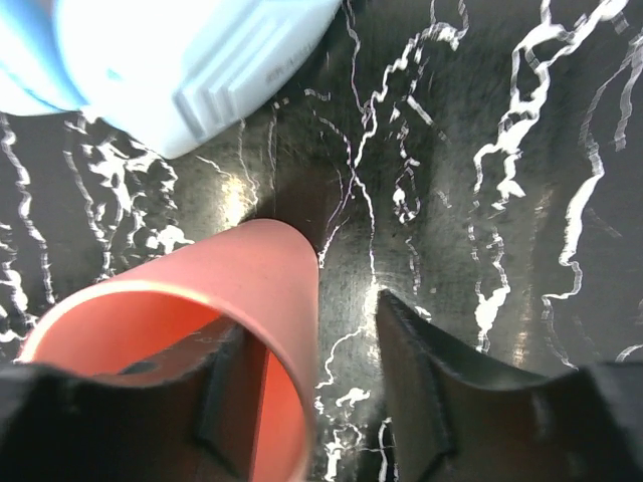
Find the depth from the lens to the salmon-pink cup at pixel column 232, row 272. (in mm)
approximately 128 millimeters

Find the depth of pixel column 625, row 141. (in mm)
approximately 192 millimeters

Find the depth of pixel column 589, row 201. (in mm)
approximately 202 millimeters

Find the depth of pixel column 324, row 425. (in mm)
approximately 264 millimeters

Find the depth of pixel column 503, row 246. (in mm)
approximately 214 millimeters

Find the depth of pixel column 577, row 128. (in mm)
approximately 192 millimeters

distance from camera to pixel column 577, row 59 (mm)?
approximately 184 millimeters

